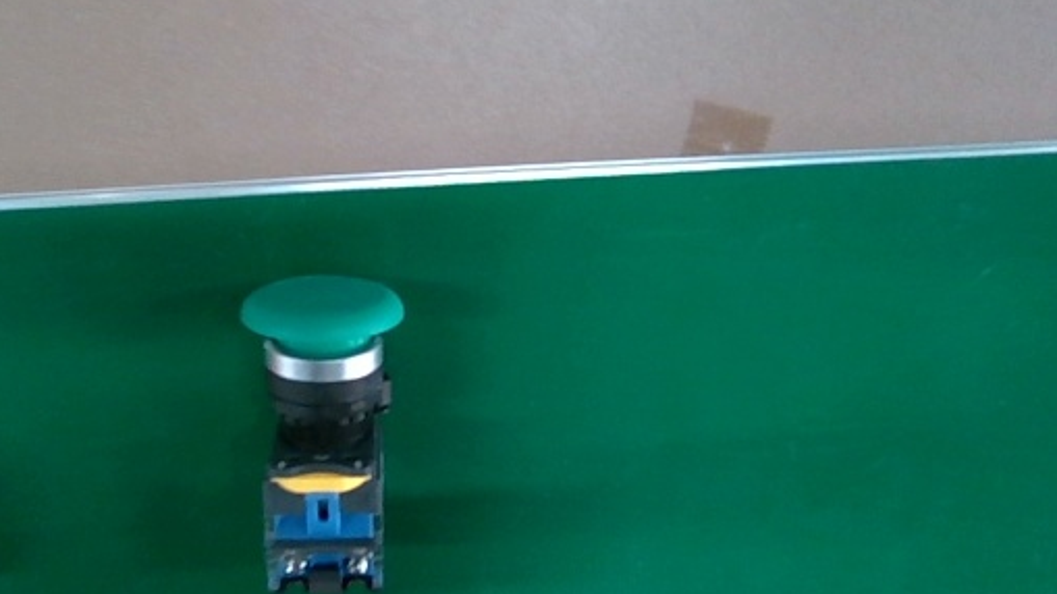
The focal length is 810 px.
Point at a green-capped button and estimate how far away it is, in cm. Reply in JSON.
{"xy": [318, 318], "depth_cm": 18.6}
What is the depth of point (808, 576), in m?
0.248
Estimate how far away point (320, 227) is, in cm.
20.7
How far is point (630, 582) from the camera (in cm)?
24.3
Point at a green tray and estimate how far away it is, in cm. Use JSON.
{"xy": [756, 397], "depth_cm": 23.1}
